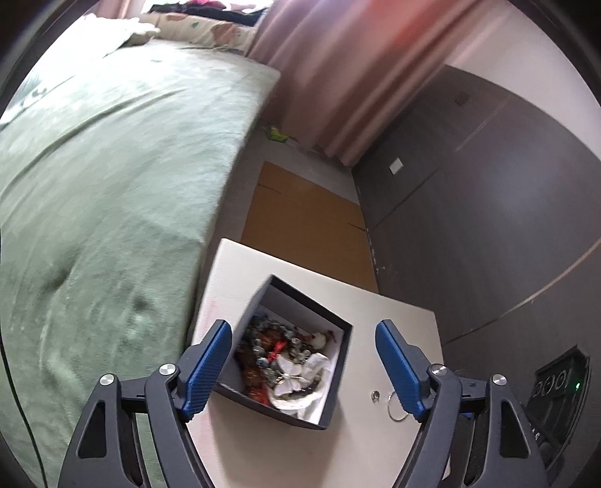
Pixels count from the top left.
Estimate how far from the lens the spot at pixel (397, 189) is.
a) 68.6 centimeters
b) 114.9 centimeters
b) 114.9 centimeters
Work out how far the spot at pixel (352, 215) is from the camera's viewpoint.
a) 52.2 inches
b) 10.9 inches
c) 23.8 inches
a) 52.2 inches
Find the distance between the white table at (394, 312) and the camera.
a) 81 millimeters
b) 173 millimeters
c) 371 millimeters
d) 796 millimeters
c) 371 millimeters
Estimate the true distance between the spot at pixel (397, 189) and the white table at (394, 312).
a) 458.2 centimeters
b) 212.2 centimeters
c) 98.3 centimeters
c) 98.3 centimeters
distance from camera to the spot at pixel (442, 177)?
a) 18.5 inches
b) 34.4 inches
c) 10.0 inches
b) 34.4 inches
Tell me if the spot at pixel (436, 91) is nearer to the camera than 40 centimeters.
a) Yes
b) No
b) No
